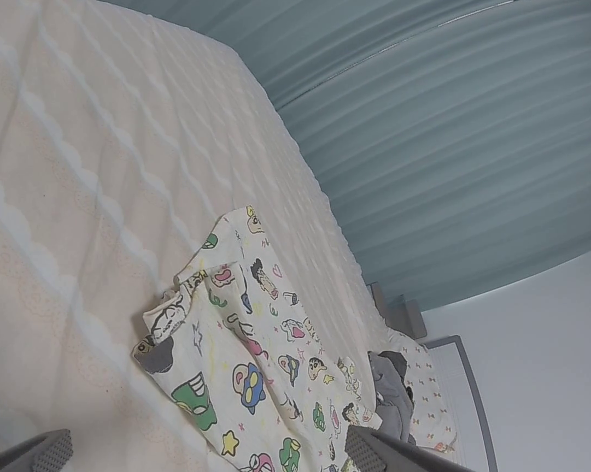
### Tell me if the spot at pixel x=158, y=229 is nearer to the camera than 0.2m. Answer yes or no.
No

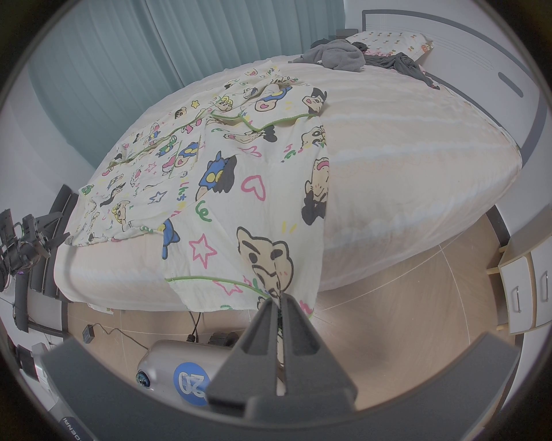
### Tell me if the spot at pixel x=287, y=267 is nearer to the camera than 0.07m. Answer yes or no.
No

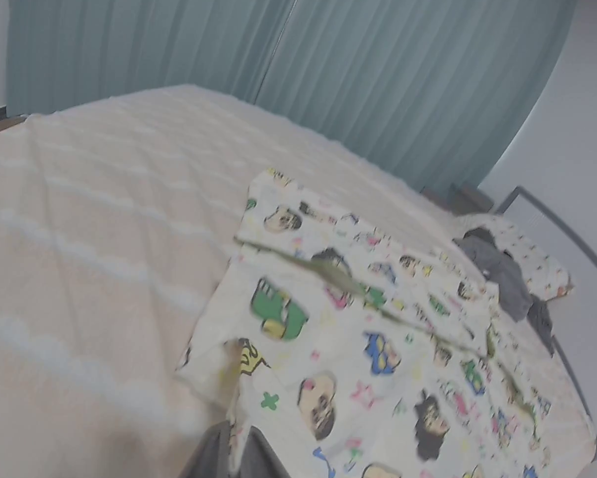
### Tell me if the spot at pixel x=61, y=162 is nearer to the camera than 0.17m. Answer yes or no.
No

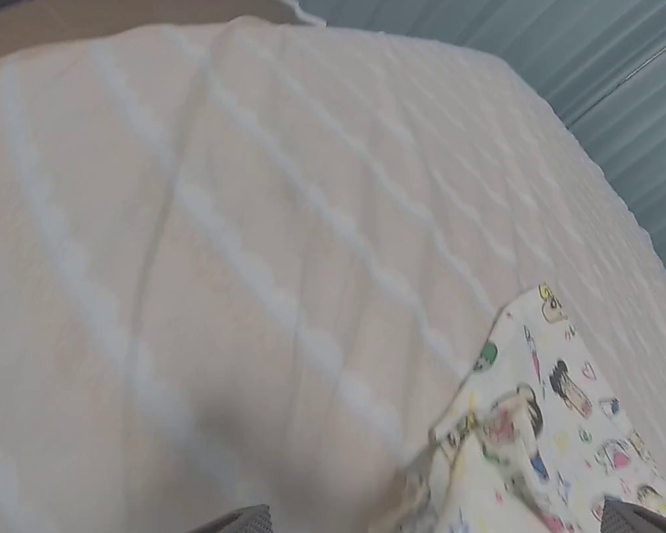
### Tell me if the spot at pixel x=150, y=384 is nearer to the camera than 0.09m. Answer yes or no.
No

